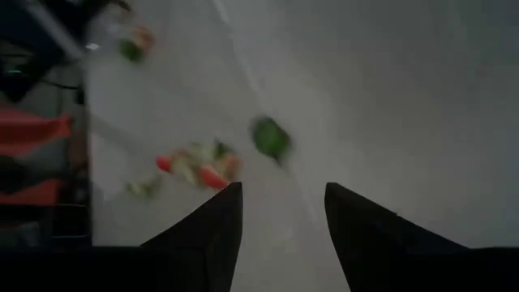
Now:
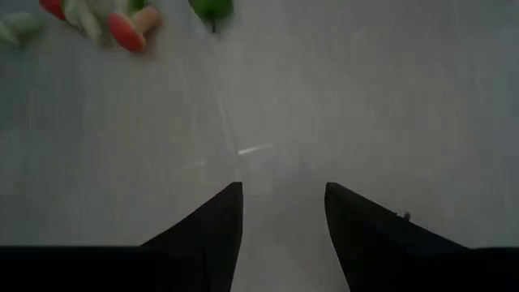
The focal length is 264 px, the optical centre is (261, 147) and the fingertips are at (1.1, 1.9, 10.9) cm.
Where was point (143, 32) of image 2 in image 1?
[223, 172]
